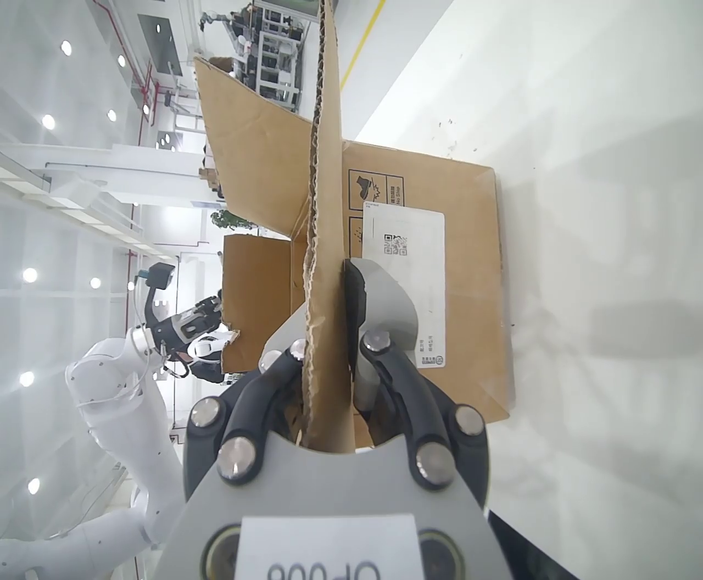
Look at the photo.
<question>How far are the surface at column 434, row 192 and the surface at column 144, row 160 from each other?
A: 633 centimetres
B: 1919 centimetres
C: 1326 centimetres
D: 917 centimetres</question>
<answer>A</answer>
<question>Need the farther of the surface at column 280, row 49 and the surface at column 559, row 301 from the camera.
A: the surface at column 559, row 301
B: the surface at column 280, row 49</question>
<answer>B</answer>
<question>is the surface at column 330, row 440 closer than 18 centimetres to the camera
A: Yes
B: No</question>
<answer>A</answer>
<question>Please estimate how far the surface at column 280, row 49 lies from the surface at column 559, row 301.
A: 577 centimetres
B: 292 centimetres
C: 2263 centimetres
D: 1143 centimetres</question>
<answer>A</answer>
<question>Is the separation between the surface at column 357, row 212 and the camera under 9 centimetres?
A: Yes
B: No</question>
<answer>B</answer>
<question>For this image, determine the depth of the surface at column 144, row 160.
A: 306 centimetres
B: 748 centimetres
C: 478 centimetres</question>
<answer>C</answer>
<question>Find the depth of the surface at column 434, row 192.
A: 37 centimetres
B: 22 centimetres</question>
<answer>B</answer>
